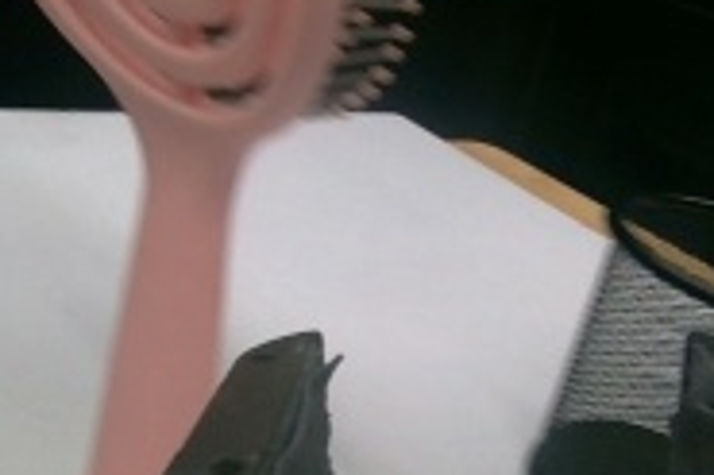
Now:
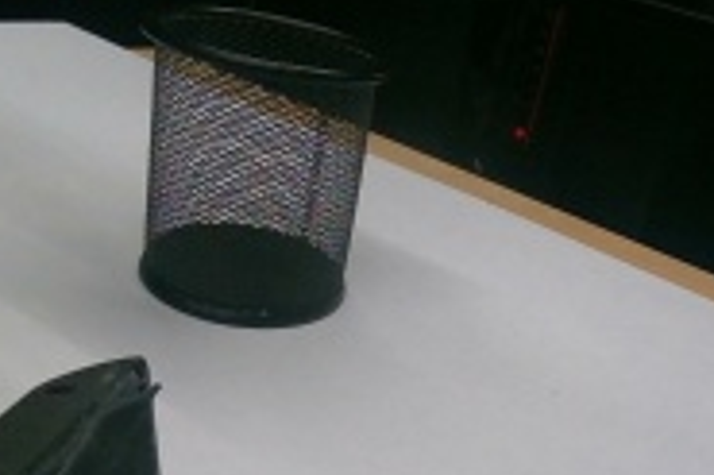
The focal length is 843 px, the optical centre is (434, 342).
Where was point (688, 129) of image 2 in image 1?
out of view
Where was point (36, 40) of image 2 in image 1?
[381, 140]
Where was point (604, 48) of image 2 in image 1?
out of view
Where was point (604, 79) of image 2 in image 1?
out of view
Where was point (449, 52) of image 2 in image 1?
out of view
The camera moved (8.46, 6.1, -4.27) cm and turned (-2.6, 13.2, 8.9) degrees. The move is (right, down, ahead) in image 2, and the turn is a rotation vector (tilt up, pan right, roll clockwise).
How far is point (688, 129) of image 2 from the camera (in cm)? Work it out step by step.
Same point in image 1: out of view, so can't triangulate
Depth by eye ≈ 166.4 cm
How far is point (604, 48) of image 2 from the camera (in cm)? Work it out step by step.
Same point in image 1: out of view, so can't triangulate
Depth by eye ≈ 173.2 cm
